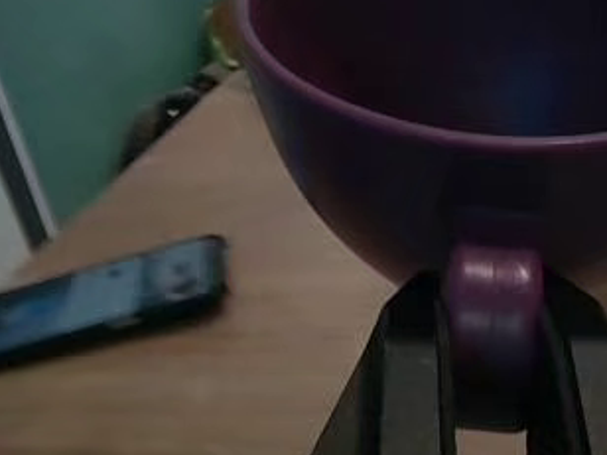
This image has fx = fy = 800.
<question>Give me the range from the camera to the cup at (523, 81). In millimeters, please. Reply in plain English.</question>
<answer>The depth of the cup at (523, 81) is 171 millimeters.</answer>
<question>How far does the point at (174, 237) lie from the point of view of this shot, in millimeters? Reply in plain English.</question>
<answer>The distance between the lens and the point at (174, 237) is 545 millimeters.</answer>
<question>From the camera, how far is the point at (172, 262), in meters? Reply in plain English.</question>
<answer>Looking through the camera, the point at (172, 262) is about 0.477 meters away.</answer>
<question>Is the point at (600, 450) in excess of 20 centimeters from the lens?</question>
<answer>No</answer>
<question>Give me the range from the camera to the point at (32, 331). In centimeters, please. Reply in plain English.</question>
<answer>The camera is separated from the point at (32, 331) by 44.4 centimeters.</answer>
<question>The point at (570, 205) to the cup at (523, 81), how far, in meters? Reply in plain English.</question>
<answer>The Euclidean distance from the point at (570, 205) to the cup at (523, 81) measures 0.079 meters.</answer>
